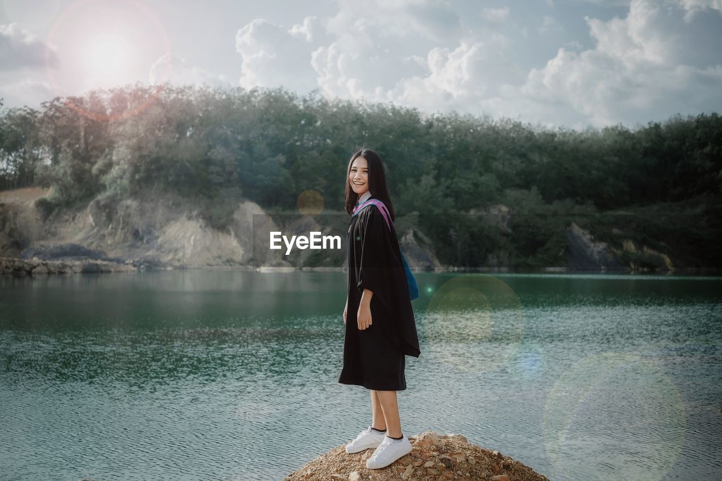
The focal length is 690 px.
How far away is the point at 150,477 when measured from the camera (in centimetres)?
493

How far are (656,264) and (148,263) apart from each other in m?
30.9

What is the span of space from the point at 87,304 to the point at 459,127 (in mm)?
44306

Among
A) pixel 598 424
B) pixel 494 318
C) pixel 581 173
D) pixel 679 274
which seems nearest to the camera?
pixel 598 424

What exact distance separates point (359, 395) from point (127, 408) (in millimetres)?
2389

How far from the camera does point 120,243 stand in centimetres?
3938

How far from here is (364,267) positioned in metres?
3.87

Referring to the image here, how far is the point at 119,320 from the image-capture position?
13547 mm

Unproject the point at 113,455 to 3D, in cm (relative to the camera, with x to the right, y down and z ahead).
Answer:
(-192, 167, 534)

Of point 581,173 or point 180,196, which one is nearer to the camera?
point 180,196

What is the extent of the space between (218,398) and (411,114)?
165 feet

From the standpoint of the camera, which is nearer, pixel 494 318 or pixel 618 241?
pixel 494 318

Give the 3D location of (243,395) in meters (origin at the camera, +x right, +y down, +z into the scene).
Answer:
(-1.24, 1.65, 7.33)

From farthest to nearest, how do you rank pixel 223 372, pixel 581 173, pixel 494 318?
1. pixel 581 173
2. pixel 494 318
3. pixel 223 372

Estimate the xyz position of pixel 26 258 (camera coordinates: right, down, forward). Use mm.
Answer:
(-18746, 1012, 38656)

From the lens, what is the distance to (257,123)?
46125 mm

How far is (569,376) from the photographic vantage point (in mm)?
8531

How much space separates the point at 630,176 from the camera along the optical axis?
55.2 meters

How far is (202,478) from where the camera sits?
4.90m

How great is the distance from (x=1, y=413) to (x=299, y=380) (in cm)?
310

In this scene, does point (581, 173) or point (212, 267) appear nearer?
point (212, 267)

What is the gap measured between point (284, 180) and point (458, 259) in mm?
12358

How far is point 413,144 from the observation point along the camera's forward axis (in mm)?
52938
